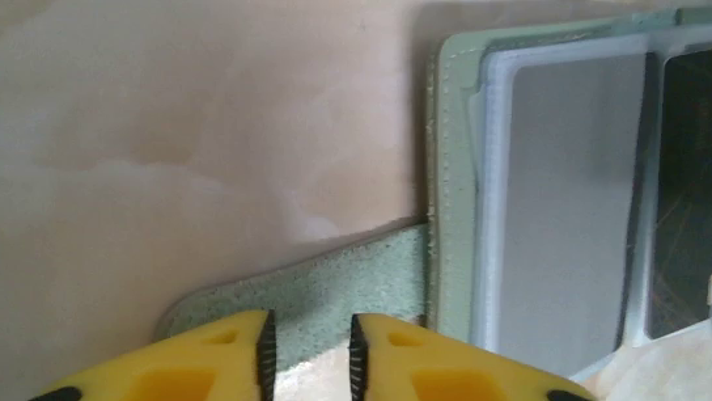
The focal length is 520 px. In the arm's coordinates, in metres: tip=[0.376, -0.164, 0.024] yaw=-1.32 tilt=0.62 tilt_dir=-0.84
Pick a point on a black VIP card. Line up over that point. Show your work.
Black VIP card: pixel (698, 97)
Where the gripper would land: (289, 315)
Gap right in the picture ≈ 0.113 m
Gap up in the picture ≈ 0.040 m
Picture right, in the arm's axes = (cos(yaw), sin(yaw)) = (cos(-1.32), sin(-1.32)) = (0.248, -0.969)
Picture up, in the arm's axes = (-sin(yaw), cos(yaw)) = (0.969, 0.248)
Move = gap right * picture right + gap up * picture up = 0.113 * (0.248, -0.969) + 0.040 * (0.969, 0.248) = (0.067, -0.100) m
Target = tip + move = (0.376, -0.164) + (0.067, -0.100) = (0.443, -0.264) m
Distance to move = sqrt(0.067^2 + (-0.100)^2) = 0.120 m
Already lined up (within 0.02 m)? 0.120 >= 0.02, so no
